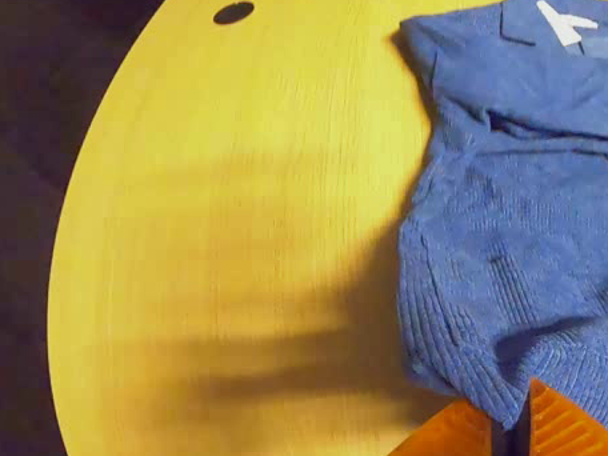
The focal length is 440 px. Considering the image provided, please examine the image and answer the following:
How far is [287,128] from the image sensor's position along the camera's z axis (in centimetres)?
42.1

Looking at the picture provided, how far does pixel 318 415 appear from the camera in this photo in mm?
296

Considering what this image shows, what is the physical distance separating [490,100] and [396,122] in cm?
9.1

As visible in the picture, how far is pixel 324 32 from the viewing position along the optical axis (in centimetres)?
49.1

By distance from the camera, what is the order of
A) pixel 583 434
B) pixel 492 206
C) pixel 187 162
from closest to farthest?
pixel 583 434, pixel 492 206, pixel 187 162

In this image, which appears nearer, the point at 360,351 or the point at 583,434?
the point at 583,434

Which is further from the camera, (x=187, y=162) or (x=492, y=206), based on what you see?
(x=187, y=162)

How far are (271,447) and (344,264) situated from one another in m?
0.18

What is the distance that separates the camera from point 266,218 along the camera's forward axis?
0.38m

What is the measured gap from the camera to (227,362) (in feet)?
1.09

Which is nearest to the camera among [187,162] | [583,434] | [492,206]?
[583,434]

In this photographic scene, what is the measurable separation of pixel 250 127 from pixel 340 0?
10.08 inches

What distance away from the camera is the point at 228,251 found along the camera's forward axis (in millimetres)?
372

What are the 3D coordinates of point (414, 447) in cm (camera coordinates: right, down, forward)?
(2.3, 6.6, 9.8)

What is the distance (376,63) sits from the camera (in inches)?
17.31

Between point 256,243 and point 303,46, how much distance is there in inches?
11.29

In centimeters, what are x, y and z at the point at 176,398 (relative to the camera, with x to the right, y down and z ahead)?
(-12.5, 15.3, 33.2)

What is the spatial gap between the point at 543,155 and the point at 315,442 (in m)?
0.33

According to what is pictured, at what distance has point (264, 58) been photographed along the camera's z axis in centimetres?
49.2

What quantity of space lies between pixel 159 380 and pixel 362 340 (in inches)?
7.47

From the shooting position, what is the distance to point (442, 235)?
0.29 metres

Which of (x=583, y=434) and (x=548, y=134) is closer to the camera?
(x=583, y=434)

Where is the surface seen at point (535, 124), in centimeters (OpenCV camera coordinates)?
(18.8, -10.4, 31.3)
